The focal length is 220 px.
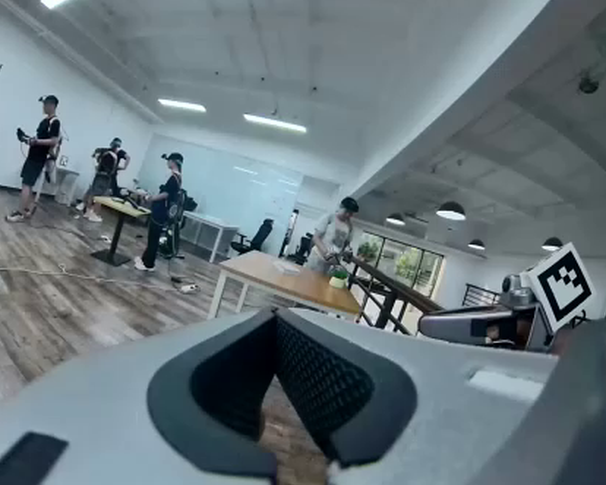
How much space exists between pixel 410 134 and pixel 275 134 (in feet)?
12.488

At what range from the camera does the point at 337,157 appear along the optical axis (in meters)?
4.837

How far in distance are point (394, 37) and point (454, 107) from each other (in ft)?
6.519

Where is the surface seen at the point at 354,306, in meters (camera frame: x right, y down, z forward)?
(0.364, 0.454, 1.570)

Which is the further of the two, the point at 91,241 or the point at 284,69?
the point at 284,69

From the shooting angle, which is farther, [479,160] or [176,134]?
[176,134]

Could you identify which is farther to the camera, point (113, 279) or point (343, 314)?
point (113, 279)

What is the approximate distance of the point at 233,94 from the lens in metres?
4.153

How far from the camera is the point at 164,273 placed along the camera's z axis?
2.707 meters

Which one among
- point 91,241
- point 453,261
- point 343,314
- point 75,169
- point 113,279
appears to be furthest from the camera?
point 453,261

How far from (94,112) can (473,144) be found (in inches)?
293.44

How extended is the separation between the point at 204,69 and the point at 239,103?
117.3 centimetres

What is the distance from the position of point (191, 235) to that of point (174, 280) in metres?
2.588

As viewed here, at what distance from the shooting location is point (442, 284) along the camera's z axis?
724.7cm

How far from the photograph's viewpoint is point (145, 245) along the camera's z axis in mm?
3378

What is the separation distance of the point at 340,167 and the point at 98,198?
4.572 meters

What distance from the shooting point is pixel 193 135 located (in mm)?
4873

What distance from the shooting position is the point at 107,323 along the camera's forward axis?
51.92 inches

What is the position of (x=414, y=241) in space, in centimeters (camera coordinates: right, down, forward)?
(371.0, 3.9, 716.1)

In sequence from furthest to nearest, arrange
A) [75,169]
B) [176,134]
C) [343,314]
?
[176,134]
[75,169]
[343,314]

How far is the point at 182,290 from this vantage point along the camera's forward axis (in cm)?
245.1

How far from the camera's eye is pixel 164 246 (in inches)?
131.66

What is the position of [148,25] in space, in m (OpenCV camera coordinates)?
(-2.681, -3.760, 2.163)
